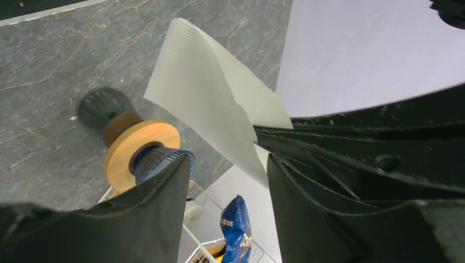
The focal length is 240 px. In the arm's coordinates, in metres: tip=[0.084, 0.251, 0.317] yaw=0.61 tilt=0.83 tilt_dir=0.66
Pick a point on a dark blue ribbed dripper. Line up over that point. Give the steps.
Dark blue ribbed dripper: at (154, 158)
Spot straight below the gripper: (41, 20)
Error right in the image ≈ 0.000 m
Error up in the image ≈ -0.123 m
Image right, in the arm's axes = (cos(yaw), sin(yaw)) = (cos(0.61), sin(0.61)) = (0.820, 0.573)
Image up, in the arm's axes = (-sin(yaw), cos(yaw)) = (-0.573, 0.820)
Move = error right * image right + error up * image up = 0.000 * (0.820, 0.573) + (-0.123) * (-0.573, 0.820) = (0.070, -0.101) m
New position = tip + move = (0.084, 0.251) + (0.070, -0.101) = (0.154, 0.150) m
Length of the move = sqrt(0.070^2 + (-0.101)^2) = 0.123 m
Lined up to begin with (within 0.02 m)? 0.123 >= 0.02, so no
